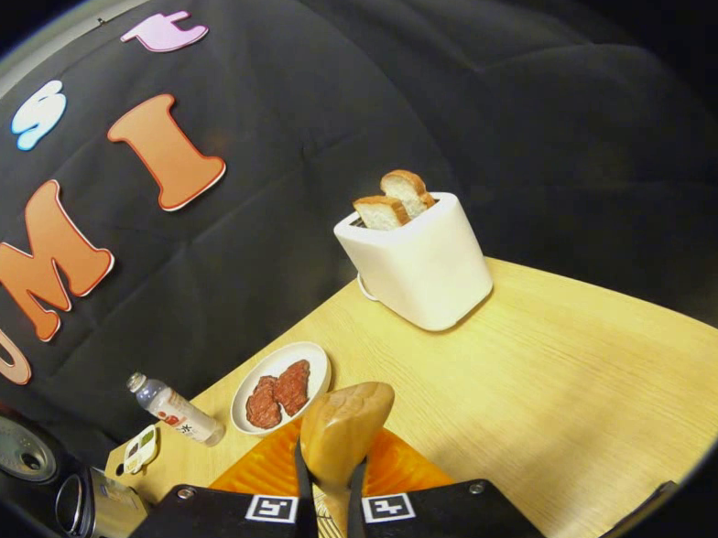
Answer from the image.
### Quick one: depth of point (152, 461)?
37.4 centimetres.

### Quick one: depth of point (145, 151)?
43.2 centimetres.

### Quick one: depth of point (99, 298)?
44.1 centimetres.

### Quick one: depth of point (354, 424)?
8.4 centimetres.

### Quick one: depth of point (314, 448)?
8.2 centimetres.

